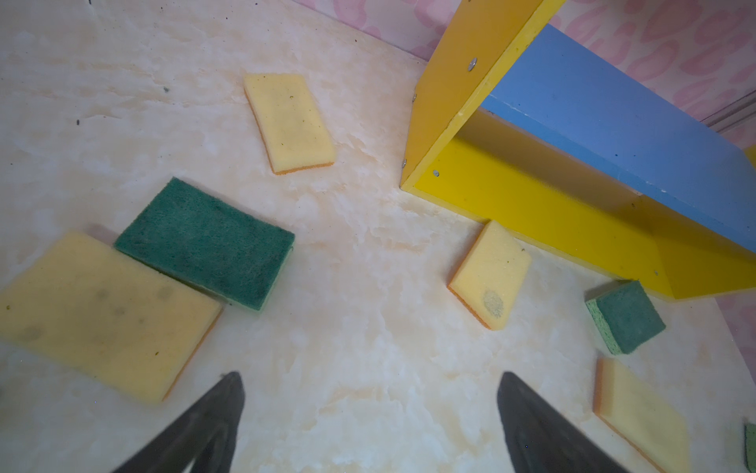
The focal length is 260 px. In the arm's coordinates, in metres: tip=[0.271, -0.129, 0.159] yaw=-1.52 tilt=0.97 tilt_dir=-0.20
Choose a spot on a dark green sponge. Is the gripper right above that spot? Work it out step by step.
Dark green sponge: at (224, 252)
Where the gripper would land: (301, 383)
Error right in the image: about -0.076 m
Error up in the image: about 0.091 m
Image right, in the arm's axes = (cos(yaw), sin(yaw)) = (cos(-1.52), sin(-1.52)) = (0.051, -0.999)
Image up, in the arm's axes = (-sin(yaw), cos(yaw)) = (0.999, 0.051)
Move = error right * image right + error up * image up = -0.076 * (0.051, -0.999) + 0.091 * (0.999, 0.051) = (0.087, 0.081) m
New position = tip + move = (0.271, -0.129) + (0.087, 0.081) = (0.358, -0.048) m
Distance to move = sqrt(0.087^2 + 0.081^2) = 0.119 m
Lined up (within 0.02 m)? 0.119 >= 0.02, so no
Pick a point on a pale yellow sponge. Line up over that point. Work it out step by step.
Pale yellow sponge: at (90, 308)
Where the gripper would land: (301, 383)
Error right in the image: about -0.148 m
Error up in the image: about 0.043 m
Image right, in the arm's axes = (cos(yaw), sin(yaw)) = (cos(-1.52), sin(-1.52)) = (0.051, -0.999)
Image up, in the arm's axes = (-sin(yaw), cos(yaw)) = (0.999, 0.051)
Move = error right * image right + error up * image up = -0.148 * (0.051, -0.999) + 0.043 * (0.999, 0.051) = (0.035, 0.150) m
New position = tip + move = (0.271, -0.129) + (0.035, 0.150) = (0.306, 0.021) m
Distance to move = sqrt(0.035^2 + 0.150^2) = 0.154 m
Lined up before the move (within 0.02 m)? 0.154 >= 0.02, so no
